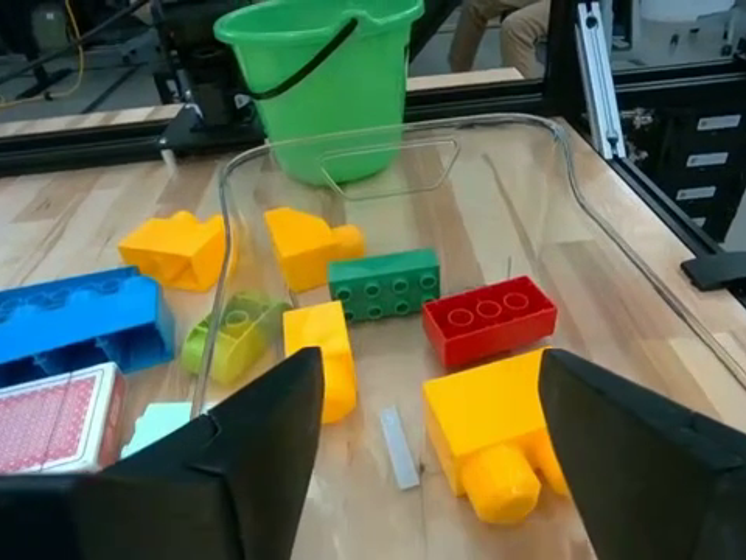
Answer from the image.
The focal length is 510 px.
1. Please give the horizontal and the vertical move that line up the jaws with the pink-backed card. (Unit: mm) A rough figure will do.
181 left; 91 down
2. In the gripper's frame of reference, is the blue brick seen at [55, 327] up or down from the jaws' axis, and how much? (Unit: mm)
63 down
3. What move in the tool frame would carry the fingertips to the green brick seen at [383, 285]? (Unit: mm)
16 left; 42 down; 172 forward
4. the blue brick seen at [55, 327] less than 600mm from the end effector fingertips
Yes
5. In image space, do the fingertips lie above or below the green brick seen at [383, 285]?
Below
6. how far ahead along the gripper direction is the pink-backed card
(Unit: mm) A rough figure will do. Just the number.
105
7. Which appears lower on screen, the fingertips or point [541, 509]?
Point [541, 509]
